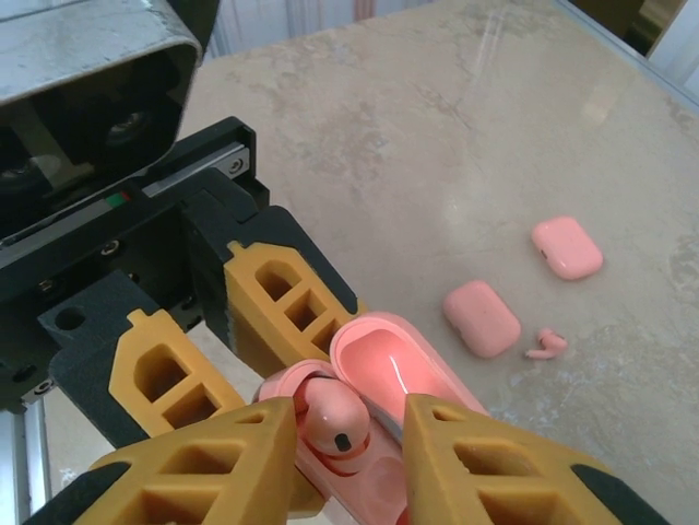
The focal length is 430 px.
If the camera panned right, would the pink case at [566, 246]'s distance from the centre of the view grow?
=> no
If the image centre were the origin and the x-axis pointed left, would the pink case at [566, 246]'s x value be negative or positive?
=> negative
